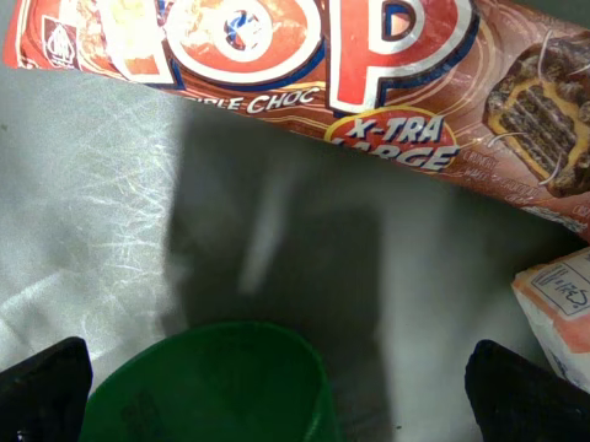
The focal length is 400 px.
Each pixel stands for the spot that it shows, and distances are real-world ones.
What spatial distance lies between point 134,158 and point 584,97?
0.117 m

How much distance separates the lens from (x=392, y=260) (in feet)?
0.417

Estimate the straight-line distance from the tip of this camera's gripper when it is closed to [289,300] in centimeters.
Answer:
3.7

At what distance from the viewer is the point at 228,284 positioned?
0.128 metres

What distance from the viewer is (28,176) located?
0.375 feet

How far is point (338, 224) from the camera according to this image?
0.403 feet

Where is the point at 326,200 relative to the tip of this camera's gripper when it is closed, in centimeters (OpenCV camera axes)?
(1.5, -4.0, 2.5)

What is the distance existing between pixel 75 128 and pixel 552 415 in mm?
129

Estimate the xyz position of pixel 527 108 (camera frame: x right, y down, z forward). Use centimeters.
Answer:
(5.6, -2.7, 9.8)

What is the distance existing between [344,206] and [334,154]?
16mm

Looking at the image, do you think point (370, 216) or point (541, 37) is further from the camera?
point (370, 216)

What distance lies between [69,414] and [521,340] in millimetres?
136

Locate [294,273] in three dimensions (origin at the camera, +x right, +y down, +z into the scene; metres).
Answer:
(0.000, 0.017, 0.128)

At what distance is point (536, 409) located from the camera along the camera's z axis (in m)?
0.075

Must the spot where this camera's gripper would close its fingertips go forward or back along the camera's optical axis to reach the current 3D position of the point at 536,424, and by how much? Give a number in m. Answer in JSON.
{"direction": "back", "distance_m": 0.020}

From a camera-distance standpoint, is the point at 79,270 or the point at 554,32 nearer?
the point at 554,32

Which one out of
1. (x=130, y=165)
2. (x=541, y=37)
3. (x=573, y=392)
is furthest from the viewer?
(x=130, y=165)

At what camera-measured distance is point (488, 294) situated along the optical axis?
0.131 metres

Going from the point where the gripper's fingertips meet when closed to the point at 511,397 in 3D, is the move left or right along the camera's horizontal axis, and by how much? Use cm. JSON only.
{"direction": "right", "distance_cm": 4.9}

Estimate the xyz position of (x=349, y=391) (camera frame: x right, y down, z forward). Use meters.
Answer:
(0.019, 0.061, 0.143)

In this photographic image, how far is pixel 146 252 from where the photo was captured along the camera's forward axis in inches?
4.88

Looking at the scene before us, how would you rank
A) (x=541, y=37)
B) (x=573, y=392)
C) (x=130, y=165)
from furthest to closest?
(x=130, y=165), (x=541, y=37), (x=573, y=392)

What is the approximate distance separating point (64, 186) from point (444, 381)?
0.141 metres

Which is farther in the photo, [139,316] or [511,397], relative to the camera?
[139,316]

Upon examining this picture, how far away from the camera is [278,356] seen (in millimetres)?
125

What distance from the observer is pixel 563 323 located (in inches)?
4.29

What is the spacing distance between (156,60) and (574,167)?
0.348ft
